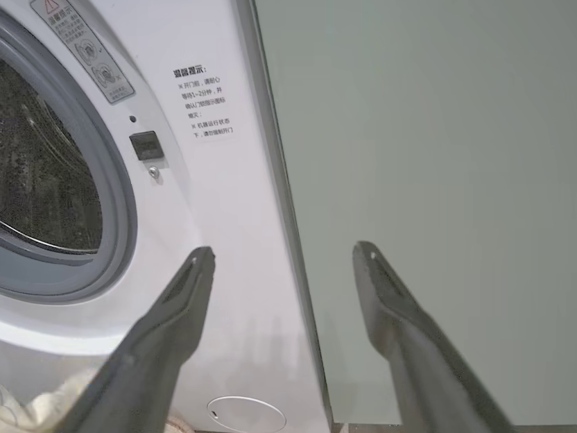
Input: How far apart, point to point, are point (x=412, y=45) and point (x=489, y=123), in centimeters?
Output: That's roughly 7.2 centimeters.
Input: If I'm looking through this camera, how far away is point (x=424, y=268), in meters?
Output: 0.287 meters, roughly.
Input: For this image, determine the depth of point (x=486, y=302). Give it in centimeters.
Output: Roughly 30.3 centimeters from the viewpoint.
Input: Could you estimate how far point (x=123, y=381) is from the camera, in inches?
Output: I'd say 2.4 inches.
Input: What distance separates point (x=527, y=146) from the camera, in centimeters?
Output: It's roughly 22.2 centimeters from the lens.
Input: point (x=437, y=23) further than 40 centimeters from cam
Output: No.
